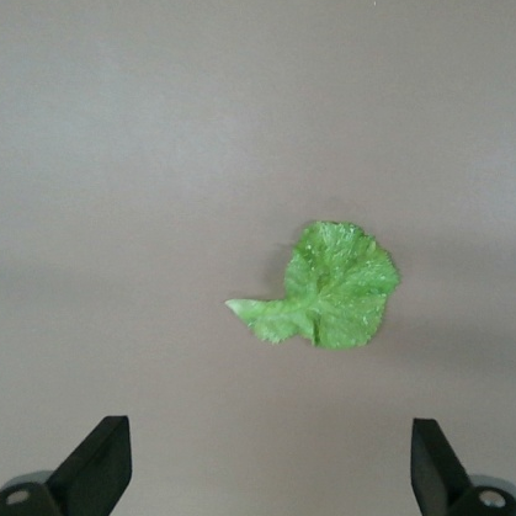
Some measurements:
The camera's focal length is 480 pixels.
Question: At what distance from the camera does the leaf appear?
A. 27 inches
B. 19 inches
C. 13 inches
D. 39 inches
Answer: B. 19 inches

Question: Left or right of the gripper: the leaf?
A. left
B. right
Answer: B. right

